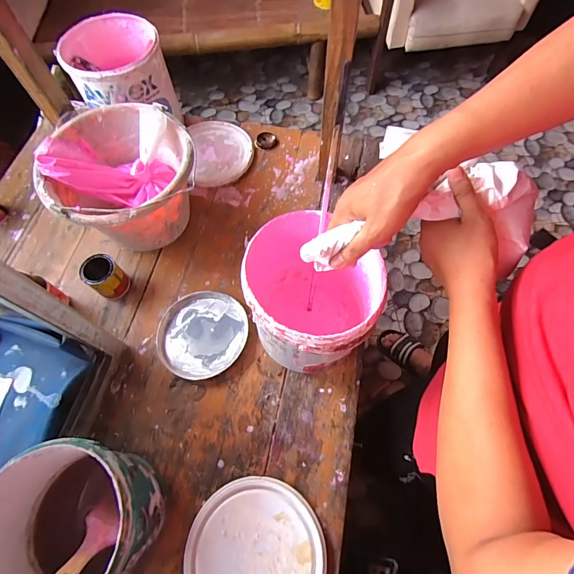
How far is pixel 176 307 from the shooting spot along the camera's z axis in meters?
0.619

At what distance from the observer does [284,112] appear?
1.891 meters

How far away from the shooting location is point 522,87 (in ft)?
0.887

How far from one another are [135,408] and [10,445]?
0.519ft

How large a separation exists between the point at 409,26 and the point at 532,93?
165.4 cm

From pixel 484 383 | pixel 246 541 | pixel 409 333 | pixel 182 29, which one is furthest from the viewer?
pixel 182 29

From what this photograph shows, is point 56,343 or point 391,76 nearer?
point 56,343

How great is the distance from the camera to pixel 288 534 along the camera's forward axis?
0.470 m

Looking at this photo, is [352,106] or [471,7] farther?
[352,106]

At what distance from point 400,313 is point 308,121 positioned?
1147 millimetres

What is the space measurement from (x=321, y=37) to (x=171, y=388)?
5.860 ft

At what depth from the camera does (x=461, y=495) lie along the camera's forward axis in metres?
0.277

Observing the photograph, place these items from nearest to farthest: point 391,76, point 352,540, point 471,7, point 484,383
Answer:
point 484,383 < point 352,540 < point 471,7 < point 391,76

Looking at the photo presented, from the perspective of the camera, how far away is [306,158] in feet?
2.525

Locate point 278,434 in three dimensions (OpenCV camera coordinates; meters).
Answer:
(-0.012, 0.220, 0.531)

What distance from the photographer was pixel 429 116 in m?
1.823

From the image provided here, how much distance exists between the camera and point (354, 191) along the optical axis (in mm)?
350

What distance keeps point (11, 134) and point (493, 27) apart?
1.975m

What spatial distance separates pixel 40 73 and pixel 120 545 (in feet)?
2.643

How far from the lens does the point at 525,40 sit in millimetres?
2113

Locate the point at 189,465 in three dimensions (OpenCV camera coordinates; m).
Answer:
(-0.142, 0.260, 0.517)

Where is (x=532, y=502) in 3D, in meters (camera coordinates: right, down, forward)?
(0.180, 0.158, 0.260)

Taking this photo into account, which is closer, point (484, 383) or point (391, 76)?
point (484, 383)
